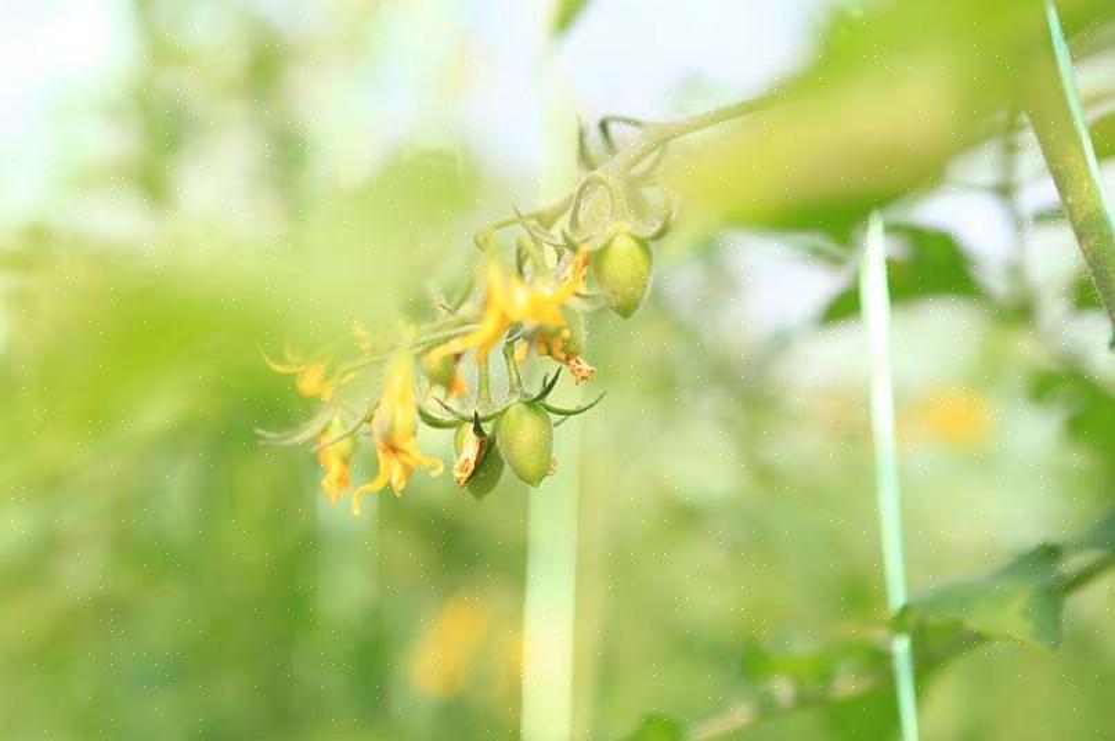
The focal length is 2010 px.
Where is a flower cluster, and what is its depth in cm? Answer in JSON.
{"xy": [468, 340], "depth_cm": 31.2}
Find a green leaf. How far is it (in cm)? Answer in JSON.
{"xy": [1002, 602], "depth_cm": 34.2}
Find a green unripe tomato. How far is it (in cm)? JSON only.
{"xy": [526, 440], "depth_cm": 32.5}
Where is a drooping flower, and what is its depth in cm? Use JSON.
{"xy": [518, 304], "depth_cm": 29.6}
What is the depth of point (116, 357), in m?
0.20
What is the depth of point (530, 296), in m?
0.30
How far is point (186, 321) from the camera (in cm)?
19.7
